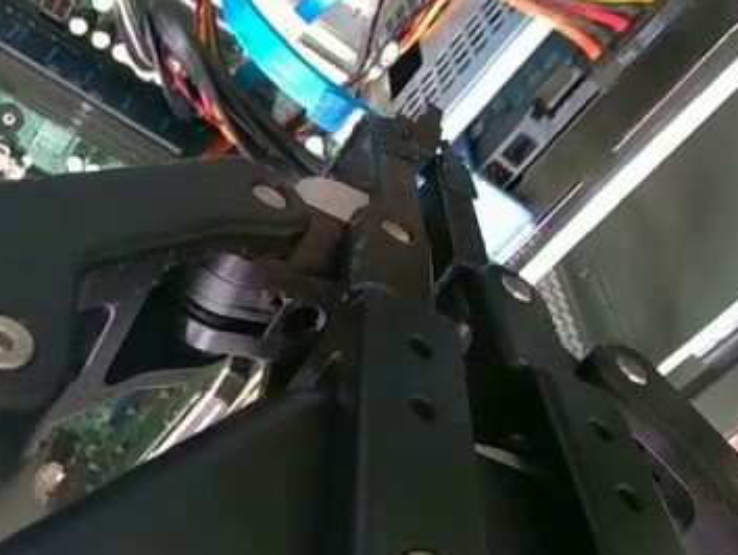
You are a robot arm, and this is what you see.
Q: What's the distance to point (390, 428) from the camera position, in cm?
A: I'd estimate 8 cm.
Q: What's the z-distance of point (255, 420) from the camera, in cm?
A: That's 8 cm.
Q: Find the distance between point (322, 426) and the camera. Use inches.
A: It's roughly 3 in from the lens.
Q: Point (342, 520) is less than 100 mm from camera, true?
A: yes
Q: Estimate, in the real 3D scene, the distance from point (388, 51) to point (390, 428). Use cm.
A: They're about 19 cm apart.
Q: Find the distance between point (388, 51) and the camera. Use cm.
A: 25 cm from the camera.
